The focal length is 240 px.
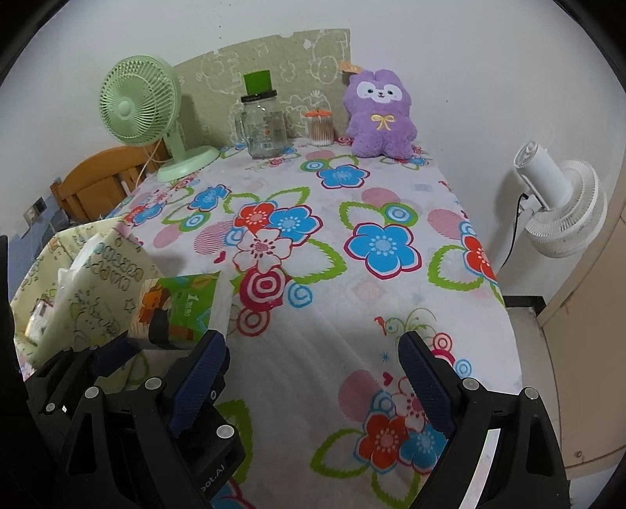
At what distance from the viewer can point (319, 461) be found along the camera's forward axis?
0.119 meters

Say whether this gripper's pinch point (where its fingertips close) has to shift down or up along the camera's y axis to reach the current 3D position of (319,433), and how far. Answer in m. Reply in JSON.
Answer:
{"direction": "down", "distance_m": 0.073}

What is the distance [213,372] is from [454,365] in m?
0.166

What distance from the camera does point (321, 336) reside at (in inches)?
7.23

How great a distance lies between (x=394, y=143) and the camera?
38.7cm

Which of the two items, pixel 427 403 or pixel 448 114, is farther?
pixel 448 114

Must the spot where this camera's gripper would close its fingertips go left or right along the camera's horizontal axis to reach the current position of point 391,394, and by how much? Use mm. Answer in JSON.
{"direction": "right", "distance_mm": 55}

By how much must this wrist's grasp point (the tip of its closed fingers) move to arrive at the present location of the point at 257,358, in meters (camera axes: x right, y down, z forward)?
(-0.043, 0.033, 0.046)

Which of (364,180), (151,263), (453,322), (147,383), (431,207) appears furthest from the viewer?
(364,180)

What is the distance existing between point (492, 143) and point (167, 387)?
0.754m

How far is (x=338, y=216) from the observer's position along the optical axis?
28.9 centimetres

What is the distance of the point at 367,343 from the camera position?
0.176 m

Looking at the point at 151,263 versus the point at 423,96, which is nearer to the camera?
the point at 151,263

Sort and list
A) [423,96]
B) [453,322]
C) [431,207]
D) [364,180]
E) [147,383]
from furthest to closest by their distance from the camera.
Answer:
1. [423,96]
2. [364,180]
3. [431,207]
4. [453,322]
5. [147,383]

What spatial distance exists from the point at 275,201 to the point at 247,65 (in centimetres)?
41.6

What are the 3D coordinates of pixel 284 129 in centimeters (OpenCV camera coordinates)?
(-5.6, -29.1, 44.5)

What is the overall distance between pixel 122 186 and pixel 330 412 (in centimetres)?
103.2

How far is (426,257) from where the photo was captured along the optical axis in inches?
9.06

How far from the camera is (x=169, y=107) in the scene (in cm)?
33.4

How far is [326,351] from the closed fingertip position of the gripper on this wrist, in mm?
54

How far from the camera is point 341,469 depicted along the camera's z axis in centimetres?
11.3

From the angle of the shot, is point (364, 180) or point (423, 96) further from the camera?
point (423, 96)

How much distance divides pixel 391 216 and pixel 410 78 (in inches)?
16.01

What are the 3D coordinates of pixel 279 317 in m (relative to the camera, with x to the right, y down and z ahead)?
(-0.026, 0.041, 0.200)

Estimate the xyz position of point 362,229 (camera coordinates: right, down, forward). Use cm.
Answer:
(5.9, -4.5, 26.9)

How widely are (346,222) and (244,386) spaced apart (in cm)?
20.7

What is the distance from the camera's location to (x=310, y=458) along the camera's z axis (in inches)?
4.77
